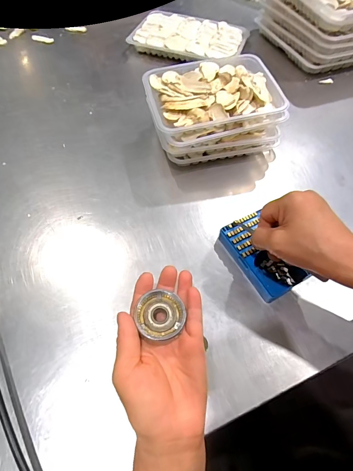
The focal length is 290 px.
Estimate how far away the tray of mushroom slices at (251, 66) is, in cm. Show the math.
Edge pixels: (151, 117), (278, 84)
True size ≈ 19.1 cm
Size in pixels = √((278 - 151)² + (117 - 84)²) = 131 px
Depth = focal length · true size / size in pixels = 290 · 19.1 / 131 = 42.3 cm
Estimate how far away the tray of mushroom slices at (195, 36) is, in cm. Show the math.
Edge pixels: (135, 29), (242, 48)
True size ≈ 23.8 cm
Size in pixels = √((242 - 135)² + (48 - 29)²) = 109 px
Depth = focal length · true size / size in pixels = 290 · 23.8 / 109 = 63.3 cm
